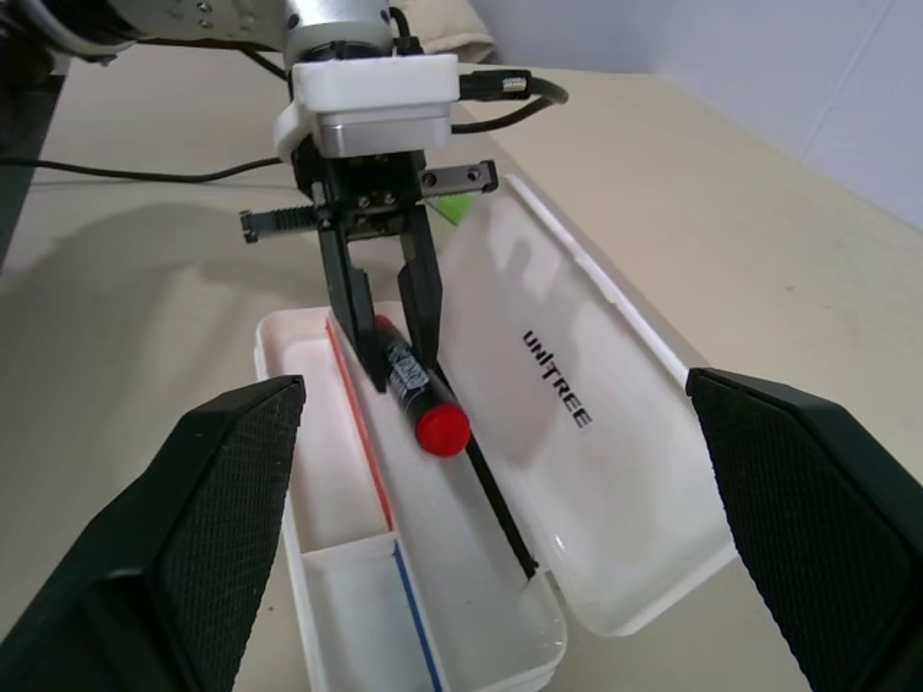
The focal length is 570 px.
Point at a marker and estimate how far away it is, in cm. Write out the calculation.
Position in the image: (440, 426)
Endpoints: (395, 396), (436, 375)
Apparent size = √((436 - 395)² + (396 - 375)²) = 46 px
Physical size ≈ 1.8 cm
Distance = focal length × physical size / apparent size = 570 × 1.8 / 46 = 22.3 cm
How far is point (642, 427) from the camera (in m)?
0.200
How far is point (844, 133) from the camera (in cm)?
59.8
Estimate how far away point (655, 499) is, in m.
0.193
